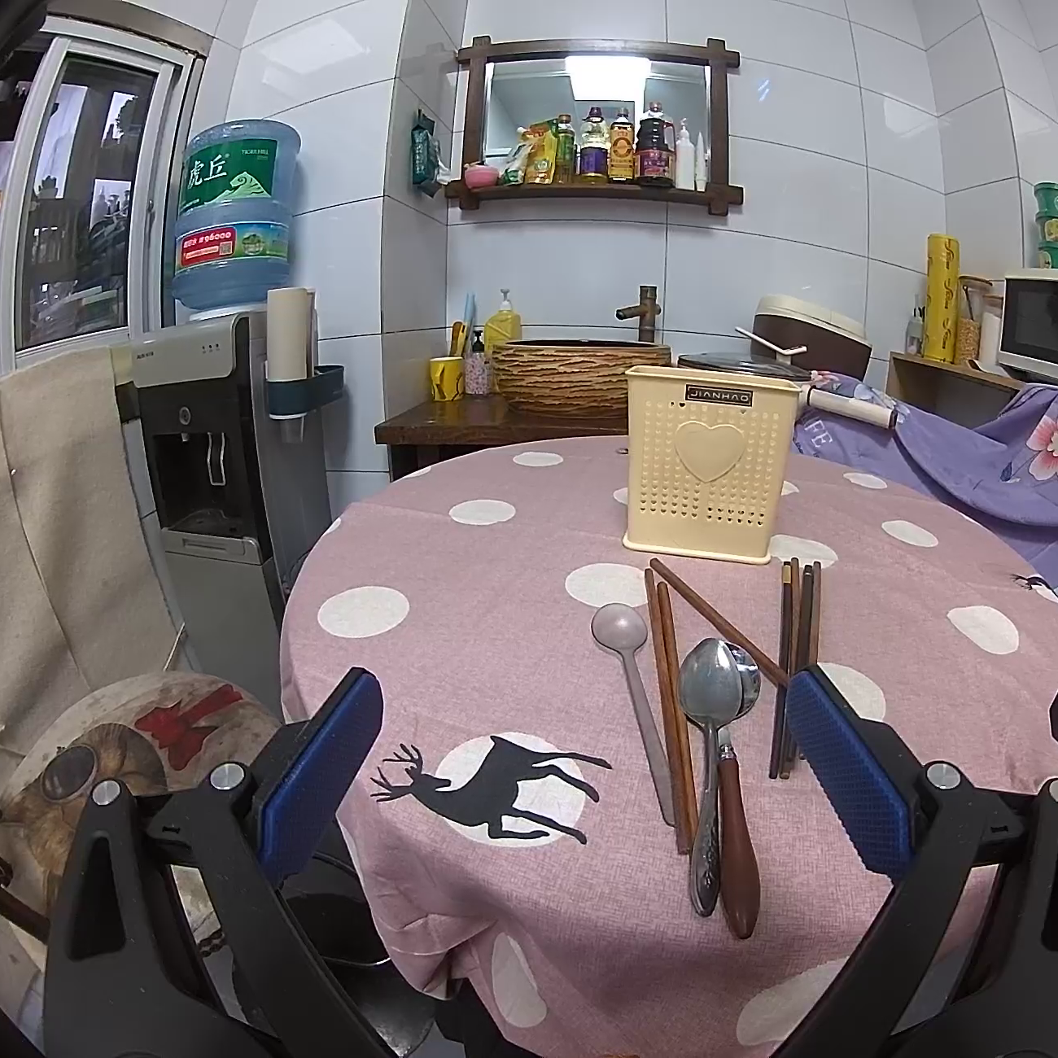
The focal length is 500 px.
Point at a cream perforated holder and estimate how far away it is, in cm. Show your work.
Pixel: (710, 435)
Edge pixels: (629, 455), (783, 473)
Span in pixels = √((783 - 629)² + (473 - 455)²) = 155 px
True span ≈ 12.9 cm
Depth = focal length · true span / span in pixels = 500 · 12.9 / 155 = 41.6 cm
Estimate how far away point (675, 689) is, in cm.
26.9
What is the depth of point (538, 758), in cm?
22.6
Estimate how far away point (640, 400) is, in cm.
38.9
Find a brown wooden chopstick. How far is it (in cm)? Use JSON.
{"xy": [684, 773], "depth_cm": 21.1}
